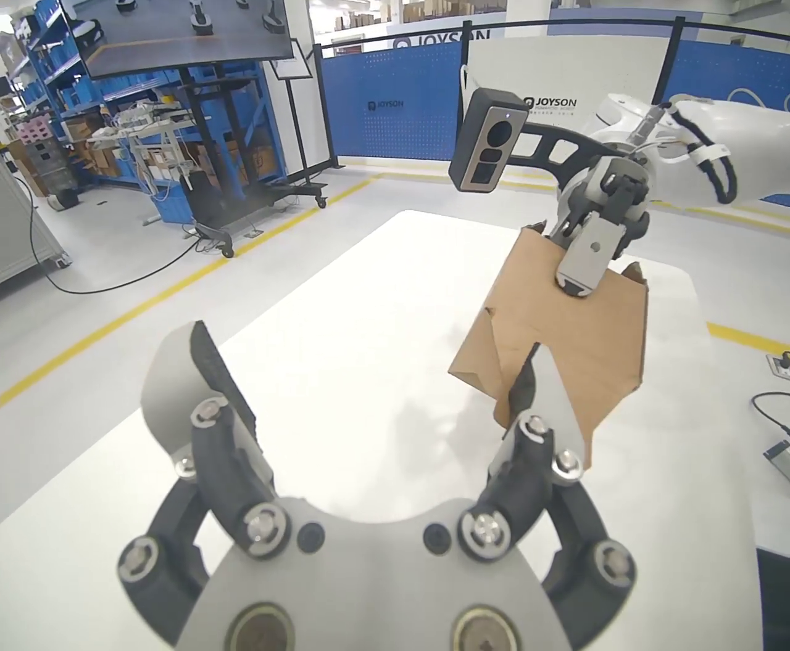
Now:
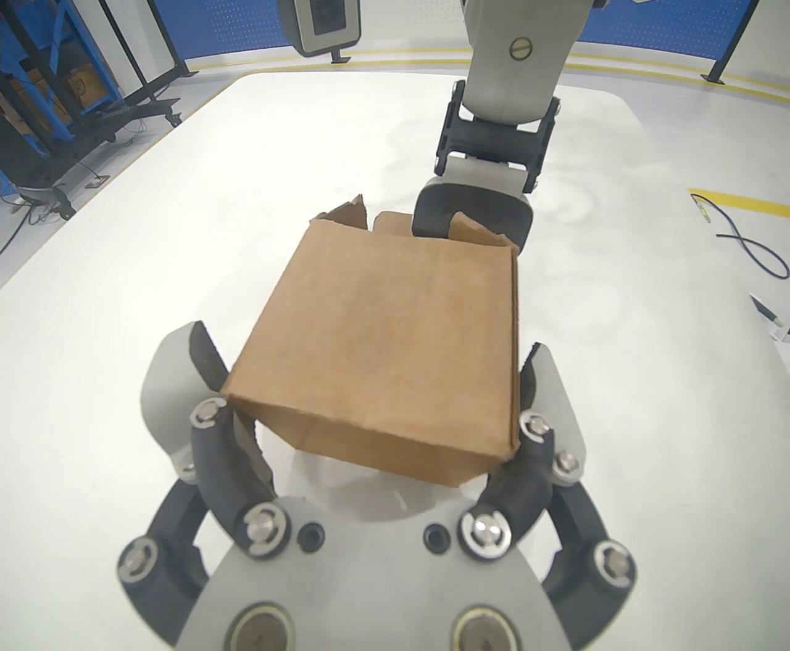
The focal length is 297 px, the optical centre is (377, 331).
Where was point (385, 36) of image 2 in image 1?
hidden
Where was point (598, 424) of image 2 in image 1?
[598, 488]
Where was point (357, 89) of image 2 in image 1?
[480, 236]
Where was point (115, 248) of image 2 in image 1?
[326, 315]
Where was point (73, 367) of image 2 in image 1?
[306, 377]
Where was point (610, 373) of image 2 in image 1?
[614, 464]
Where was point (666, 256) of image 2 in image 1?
[679, 404]
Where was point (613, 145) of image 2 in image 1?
[666, 314]
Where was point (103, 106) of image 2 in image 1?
[271, 178]
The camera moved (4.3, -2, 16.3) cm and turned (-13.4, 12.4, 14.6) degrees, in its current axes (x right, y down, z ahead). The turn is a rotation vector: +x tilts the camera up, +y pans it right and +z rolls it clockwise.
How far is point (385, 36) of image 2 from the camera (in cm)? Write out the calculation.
Match in image 1: hidden, so can't triangulate
Estimated depth ≈ 218.2 cm
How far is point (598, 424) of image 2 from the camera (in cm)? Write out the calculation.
Match in image 1: (598, 488)
Lens distortion: too large to triangulate
Estimated depth ≈ 14.9 cm
